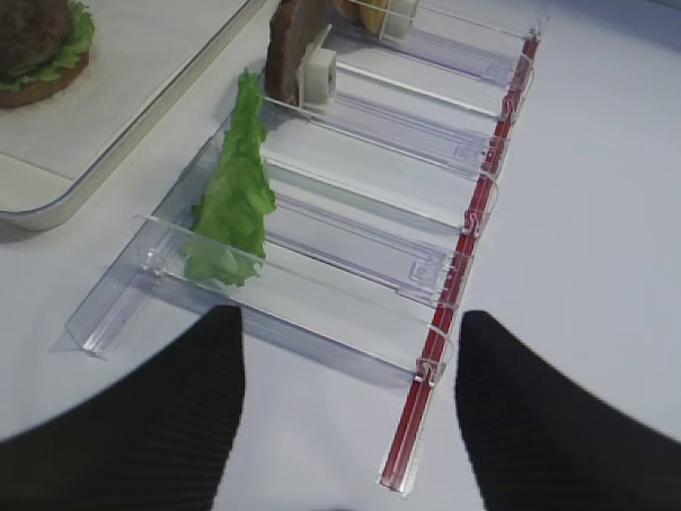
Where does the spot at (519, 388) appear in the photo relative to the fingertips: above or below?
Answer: Below
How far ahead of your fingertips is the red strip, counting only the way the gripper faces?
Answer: 9.8 cm
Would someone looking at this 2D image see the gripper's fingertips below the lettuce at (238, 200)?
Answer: Yes
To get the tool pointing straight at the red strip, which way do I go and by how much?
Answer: Right 1.8 cm and down 14.4 cm
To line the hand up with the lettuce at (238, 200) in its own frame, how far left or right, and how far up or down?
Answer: Left 5.8 cm and down 2.1 cm
